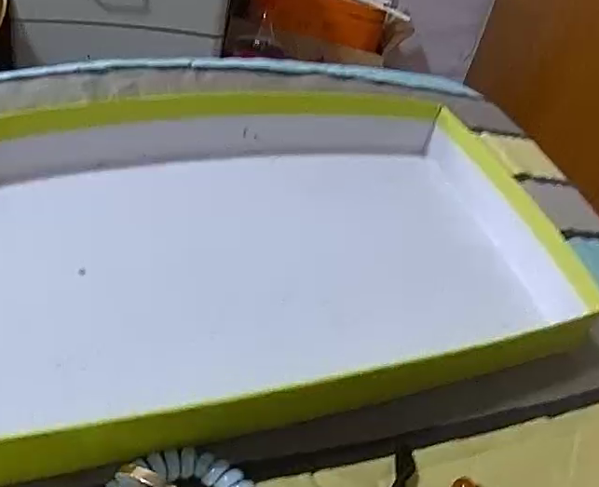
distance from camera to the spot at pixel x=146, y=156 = 258 mm
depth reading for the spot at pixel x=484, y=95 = 1333 mm
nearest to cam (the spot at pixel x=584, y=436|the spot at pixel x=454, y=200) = The spot at pixel x=584, y=436
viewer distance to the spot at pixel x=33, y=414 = 155 mm
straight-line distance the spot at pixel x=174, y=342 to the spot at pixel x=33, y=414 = 55 mm
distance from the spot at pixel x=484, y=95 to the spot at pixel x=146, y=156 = 1245 mm
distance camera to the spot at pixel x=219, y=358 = 191 mm
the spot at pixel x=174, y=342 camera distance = 190 mm
